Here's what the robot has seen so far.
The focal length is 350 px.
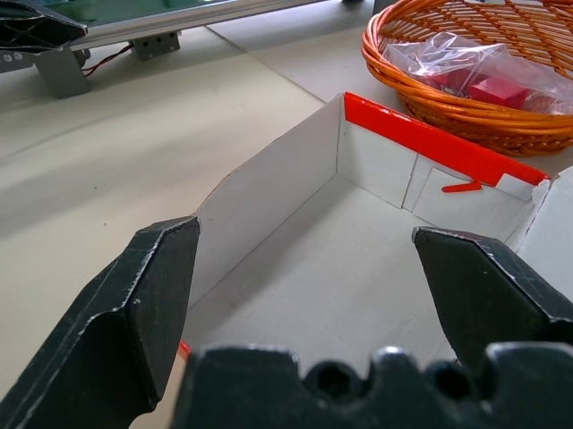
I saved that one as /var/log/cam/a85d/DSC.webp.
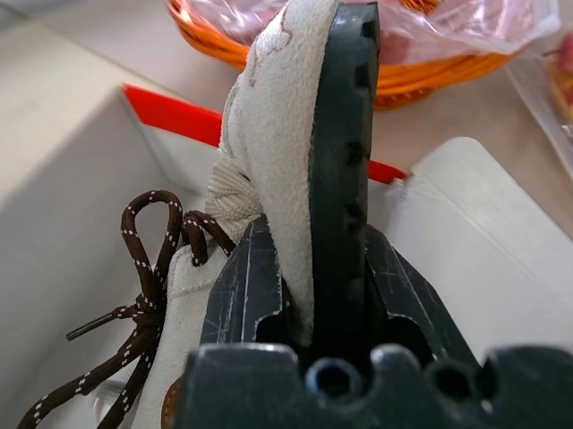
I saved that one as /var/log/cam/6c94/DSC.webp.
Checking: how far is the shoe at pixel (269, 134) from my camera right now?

That's 2.6 inches.

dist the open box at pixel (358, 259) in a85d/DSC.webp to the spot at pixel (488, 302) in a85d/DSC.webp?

Approximately 6.8 inches.

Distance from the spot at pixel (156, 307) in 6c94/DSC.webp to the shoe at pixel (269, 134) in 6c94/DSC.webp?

~3.1 inches

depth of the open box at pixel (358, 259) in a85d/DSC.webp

It's about 9.6 inches away.

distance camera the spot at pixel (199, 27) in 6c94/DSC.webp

Approximately 9.0 inches.

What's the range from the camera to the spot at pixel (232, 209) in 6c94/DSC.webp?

That's 4.3 inches.

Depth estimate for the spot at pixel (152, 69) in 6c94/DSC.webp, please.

11.2 inches from the camera.

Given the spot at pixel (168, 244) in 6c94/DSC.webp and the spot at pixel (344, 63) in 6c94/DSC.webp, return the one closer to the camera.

It looks like the spot at pixel (344, 63) in 6c94/DSC.webp is nearer.

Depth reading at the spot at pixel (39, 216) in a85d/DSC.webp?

That's 11.0 inches.

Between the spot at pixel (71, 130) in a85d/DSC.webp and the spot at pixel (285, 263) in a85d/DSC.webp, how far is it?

~10.7 inches

